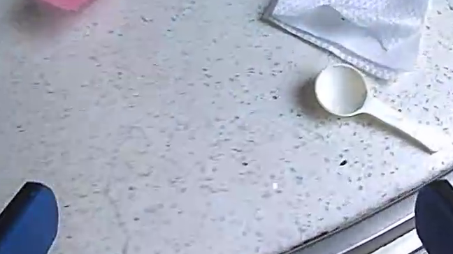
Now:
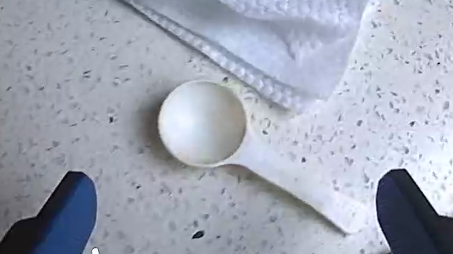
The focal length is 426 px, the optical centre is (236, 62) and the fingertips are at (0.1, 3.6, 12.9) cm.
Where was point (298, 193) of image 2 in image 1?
[402, 127]
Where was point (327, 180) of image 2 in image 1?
[415, 121]
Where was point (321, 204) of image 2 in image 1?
[415, 134]
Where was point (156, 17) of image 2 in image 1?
[294, 31]
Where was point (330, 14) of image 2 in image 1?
[406, 20]
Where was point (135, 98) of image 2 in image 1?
[289, 82]
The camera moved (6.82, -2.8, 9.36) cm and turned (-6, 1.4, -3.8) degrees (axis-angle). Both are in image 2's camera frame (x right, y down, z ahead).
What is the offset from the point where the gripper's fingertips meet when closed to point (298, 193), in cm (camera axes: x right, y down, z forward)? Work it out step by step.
Match in image 1: (402, 127)
Lens distortion: noticeable, but triangulation still works here
Without the rotation = (402, 127) rotated by (6, -1.4, 3.8) degrees = (385, 92)
Parallax in y = 92 - 193 = -101 px
Pixels from centre = 92 - 62 = 30 px
Depth = (focal length × move down - pixels from centre × move ahead) / parallax = (426 × (-2.8) - 30 × 9.36) / (-101) = (-1192.8 - 280.8) / (-101) = -1473.6 / (-101) = 14.6 cm
Right of the camera ≈ 2.2 cm
Down from the camera ≈ 4.7 cm
From the fingertips = (right, down, depth) - fingertips = (2.2, 4.7, 14.6) - (0.1, 3.6, 12.9) = (2.1, 1.1, 1.7) cm
If I closed now, would that point be between the fingertips? maybe
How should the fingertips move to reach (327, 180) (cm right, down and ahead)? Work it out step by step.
Match in image 1: (415, 121)
Lens distortion: noticeable, but triangulation still works here
Without the rotation = (415, 121) rotated by (6, -1.4, 3.8) degrees = (398, 87)
Parallax in y = 87 - 180 = -93 px
Pixels from centre = 87 - 62 = 25 px
Depth = (focal length × move down - pixels from centre × move ahead) / parallax = (426 × (-2.8) - 25 × 9.36) / (-93) = (-1192.8 - 234) / (-93) = -1426.8 / (-93) = 15.3 cm
Right of the camera ≈ 3.4 cm
Down from the camera ≈ 4.4 cm
From the fingertips = (right, down, depth) - fingertips = (3.4, 4.4, 15.3) - (0.1, 3.6, 12.9) = (3.3, 0.8, 2.4) cm
If I closed now, would that point be between the fingertips? no
